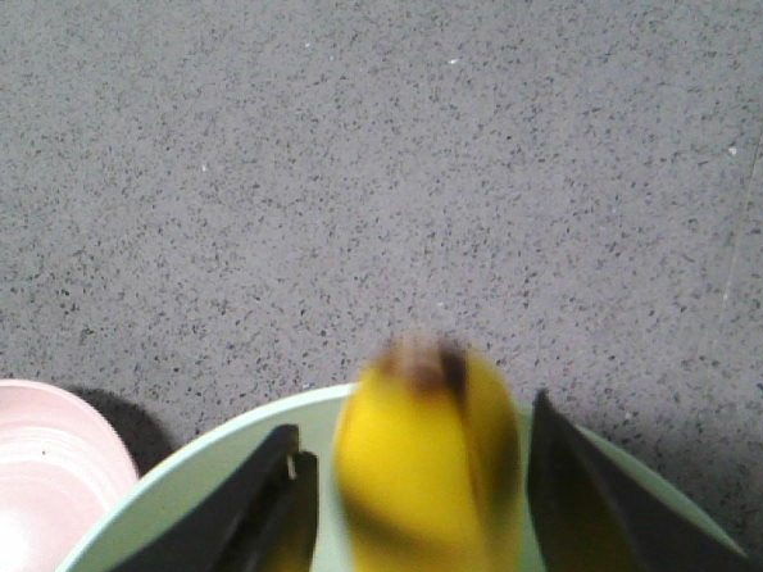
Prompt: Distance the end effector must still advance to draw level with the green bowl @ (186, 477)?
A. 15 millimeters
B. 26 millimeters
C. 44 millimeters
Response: C.

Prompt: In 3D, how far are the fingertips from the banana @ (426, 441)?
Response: 16 millimeters

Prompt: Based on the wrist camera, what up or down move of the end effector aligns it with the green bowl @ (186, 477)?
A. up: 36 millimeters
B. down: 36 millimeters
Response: B.

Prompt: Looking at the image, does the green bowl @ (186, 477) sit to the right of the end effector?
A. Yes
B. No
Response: B.

